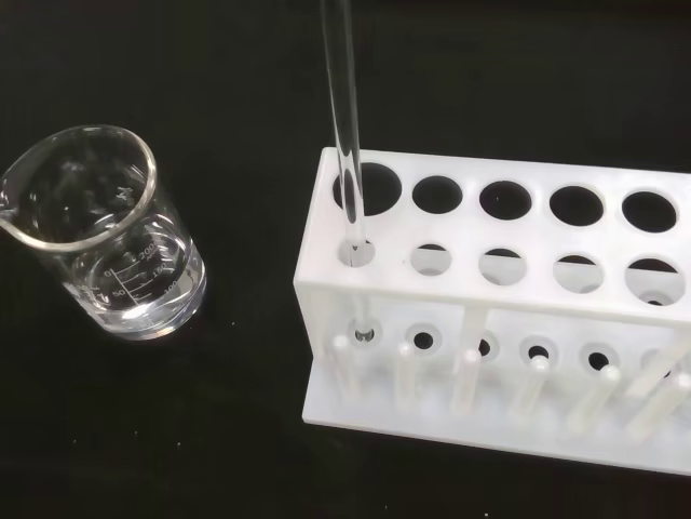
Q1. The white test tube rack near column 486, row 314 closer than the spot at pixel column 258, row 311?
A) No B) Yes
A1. B)

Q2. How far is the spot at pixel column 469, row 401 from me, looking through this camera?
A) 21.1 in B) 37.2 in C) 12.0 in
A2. C)

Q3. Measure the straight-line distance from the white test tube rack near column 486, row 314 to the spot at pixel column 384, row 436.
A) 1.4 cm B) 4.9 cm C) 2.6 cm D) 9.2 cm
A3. D)

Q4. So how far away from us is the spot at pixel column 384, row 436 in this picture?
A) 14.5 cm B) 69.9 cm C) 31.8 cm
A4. C)

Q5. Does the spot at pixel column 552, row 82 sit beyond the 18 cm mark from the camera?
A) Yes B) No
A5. A)

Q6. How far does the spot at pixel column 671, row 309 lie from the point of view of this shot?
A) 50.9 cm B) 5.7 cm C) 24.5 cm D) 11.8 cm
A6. C)

